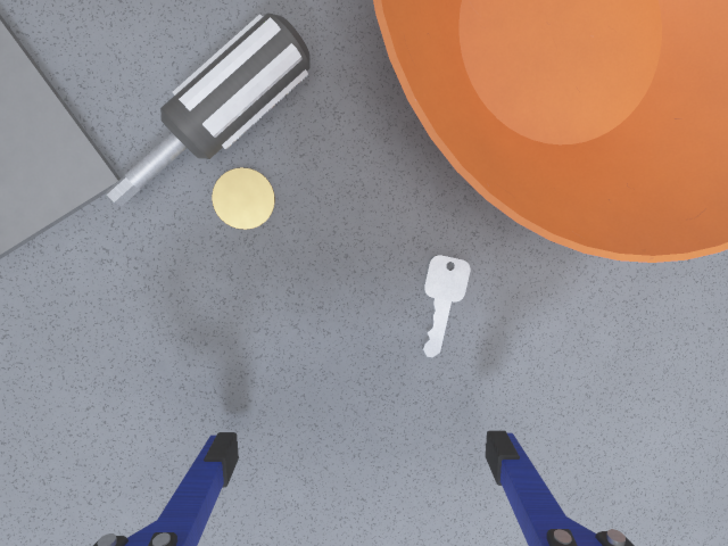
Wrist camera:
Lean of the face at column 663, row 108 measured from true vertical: 43 deg
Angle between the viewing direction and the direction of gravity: 10 deg
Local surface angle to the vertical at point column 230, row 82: 85 deg
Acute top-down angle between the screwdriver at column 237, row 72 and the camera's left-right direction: 43 deg
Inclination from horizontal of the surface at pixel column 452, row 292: 0 deg
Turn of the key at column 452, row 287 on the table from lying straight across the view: 78 deg
